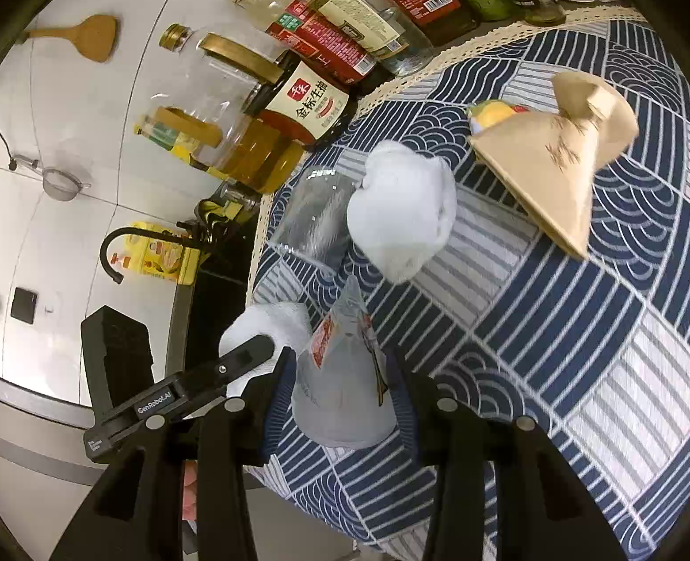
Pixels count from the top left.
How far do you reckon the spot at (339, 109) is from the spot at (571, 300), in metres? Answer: 0.295 meters
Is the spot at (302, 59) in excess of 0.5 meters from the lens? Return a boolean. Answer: false
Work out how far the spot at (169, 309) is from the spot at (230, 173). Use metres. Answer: 0.531 meters
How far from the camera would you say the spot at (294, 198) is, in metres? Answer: 0.205 meters
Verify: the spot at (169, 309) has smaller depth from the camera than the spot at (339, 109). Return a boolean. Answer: false
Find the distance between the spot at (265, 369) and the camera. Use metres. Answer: 0.175 meters
